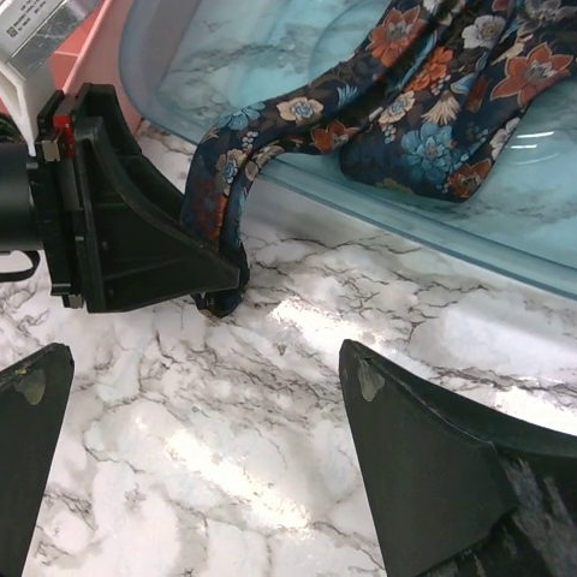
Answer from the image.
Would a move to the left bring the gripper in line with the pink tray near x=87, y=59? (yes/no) Yes
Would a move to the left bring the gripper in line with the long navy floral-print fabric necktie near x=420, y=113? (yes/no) No
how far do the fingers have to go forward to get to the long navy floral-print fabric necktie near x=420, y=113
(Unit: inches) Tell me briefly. Roughly 5.9 inches ahead of the tips.
